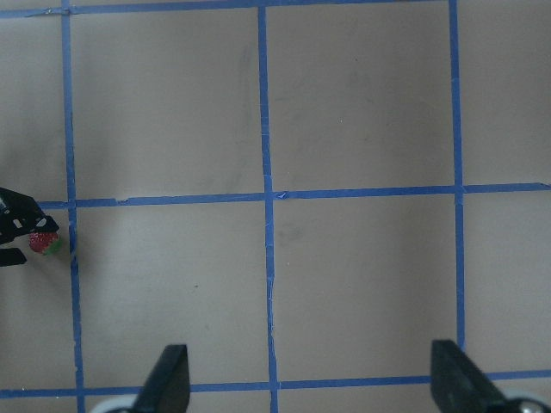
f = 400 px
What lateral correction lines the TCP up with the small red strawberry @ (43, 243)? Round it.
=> About 29 centimetres to the left, I think.
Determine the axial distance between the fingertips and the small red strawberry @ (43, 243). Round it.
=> Something like 31 centimetres.
